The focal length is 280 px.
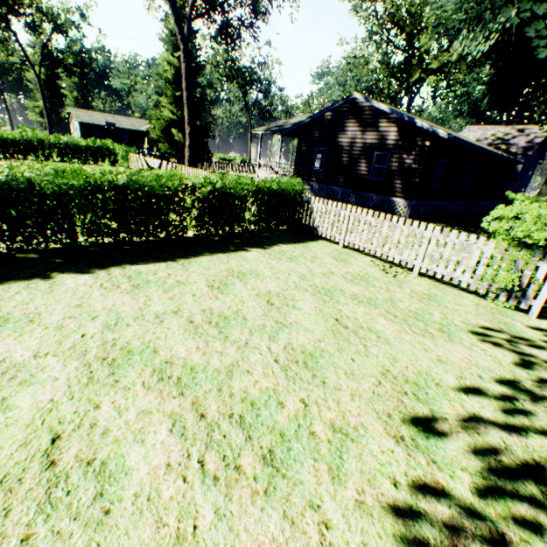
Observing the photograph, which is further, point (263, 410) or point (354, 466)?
point (263, 410)

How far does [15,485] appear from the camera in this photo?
211cm

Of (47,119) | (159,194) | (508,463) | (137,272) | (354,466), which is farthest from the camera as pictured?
(47,119)

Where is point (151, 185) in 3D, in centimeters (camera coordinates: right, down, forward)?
(-297, -214, 684)

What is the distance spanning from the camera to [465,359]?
432cm

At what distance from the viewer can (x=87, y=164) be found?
2521 centimetres

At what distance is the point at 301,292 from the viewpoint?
5826 mm

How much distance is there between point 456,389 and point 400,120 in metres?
16.9

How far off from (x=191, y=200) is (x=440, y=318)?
6.86 meters

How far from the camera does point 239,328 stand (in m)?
4.37

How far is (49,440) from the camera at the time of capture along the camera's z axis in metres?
2.44

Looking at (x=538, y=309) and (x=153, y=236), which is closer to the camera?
(x=538, y=309)

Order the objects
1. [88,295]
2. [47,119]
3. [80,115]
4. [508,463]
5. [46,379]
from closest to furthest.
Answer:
1. [508,463]
2. [46,379]
3. [88,295]
4. [47,119]
5. [80,115]

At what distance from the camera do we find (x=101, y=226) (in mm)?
6415

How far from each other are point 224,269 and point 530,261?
253 inches

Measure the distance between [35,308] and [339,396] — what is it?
459 centimetres

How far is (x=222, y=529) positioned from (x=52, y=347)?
299cm

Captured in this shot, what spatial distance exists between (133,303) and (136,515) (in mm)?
3250

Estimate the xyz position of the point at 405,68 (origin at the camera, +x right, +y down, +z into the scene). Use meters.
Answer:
(18.38, -28.48, 39.35)

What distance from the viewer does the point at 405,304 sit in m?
5.91

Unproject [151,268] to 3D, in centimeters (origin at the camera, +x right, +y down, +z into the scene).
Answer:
(-265, -11, 609)

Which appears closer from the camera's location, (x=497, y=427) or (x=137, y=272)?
(x=497, y=427)

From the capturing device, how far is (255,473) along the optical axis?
2.40 metres
